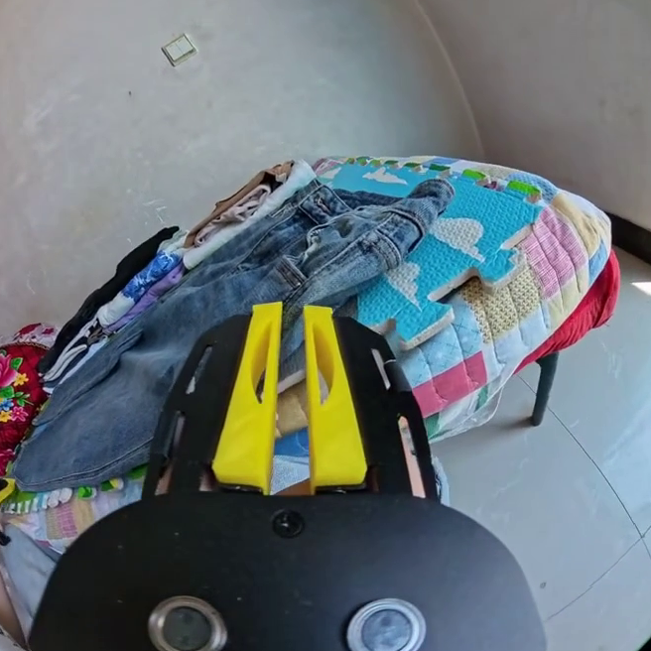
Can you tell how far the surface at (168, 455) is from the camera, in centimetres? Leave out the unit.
5.9
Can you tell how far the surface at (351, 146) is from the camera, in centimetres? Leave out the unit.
103.9
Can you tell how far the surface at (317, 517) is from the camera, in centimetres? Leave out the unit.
4.8
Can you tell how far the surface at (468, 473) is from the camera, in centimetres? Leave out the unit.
65.4
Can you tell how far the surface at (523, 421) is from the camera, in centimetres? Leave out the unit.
67.2
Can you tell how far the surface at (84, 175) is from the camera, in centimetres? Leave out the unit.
74.6
